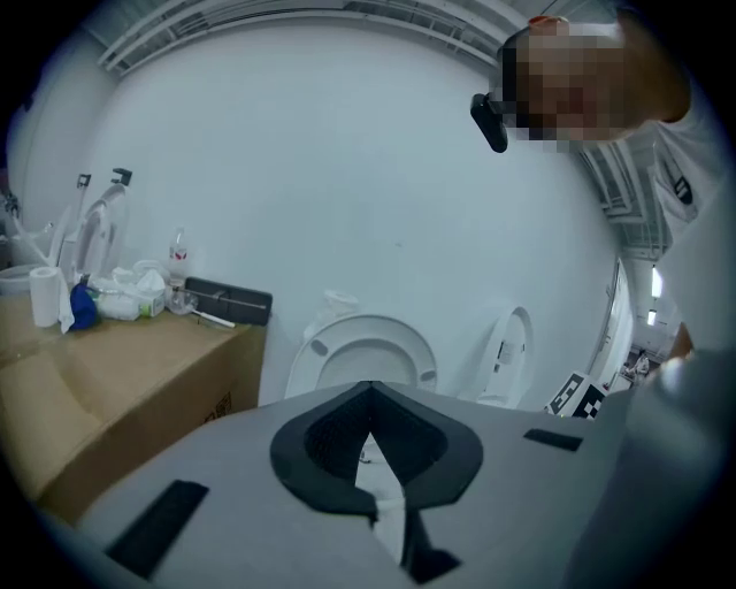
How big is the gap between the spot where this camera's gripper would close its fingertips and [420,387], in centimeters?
35.0

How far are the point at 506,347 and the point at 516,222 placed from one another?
0.64 meters

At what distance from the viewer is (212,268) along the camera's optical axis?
553mm

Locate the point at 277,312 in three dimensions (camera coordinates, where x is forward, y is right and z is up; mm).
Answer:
(621, -346, -62)

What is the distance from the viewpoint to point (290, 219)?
0.57m

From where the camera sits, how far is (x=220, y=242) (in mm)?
543

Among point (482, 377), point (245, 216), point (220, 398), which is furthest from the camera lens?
point (482, 377)

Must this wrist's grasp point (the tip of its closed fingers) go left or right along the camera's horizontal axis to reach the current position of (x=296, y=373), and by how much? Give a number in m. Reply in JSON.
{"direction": "left", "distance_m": 0.167}

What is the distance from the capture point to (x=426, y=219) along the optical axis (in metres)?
0.64

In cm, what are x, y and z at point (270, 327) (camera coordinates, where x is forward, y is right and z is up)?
(62.6, -38.2, -12.2)

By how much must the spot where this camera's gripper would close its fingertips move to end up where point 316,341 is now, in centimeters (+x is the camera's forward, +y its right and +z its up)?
(24.3, -11.6, -4.2)

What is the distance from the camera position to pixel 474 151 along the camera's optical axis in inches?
24.33

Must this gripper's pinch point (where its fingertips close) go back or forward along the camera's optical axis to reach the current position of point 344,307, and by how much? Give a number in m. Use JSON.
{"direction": "forward", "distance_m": 0.278}

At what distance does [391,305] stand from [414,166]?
578 millimetres

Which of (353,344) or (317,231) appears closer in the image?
(353,344)

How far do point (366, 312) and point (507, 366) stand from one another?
2.467 ft

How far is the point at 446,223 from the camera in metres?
0.65

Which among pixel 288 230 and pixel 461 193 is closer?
pixel 288 230

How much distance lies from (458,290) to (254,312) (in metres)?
0.76

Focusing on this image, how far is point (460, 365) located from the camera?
748mm

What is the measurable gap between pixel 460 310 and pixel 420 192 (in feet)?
1.71

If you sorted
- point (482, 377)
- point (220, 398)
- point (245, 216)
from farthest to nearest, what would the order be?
point (482, 377)
point (245, 216)
point (220, 398)

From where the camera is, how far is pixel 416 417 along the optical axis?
64 mm

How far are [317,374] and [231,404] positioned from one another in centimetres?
35.8

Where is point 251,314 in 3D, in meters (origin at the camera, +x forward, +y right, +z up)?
(0.461, -0.348, -0.055)

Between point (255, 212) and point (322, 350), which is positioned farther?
point (255, 212)

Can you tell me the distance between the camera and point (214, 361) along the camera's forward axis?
0.30 meters
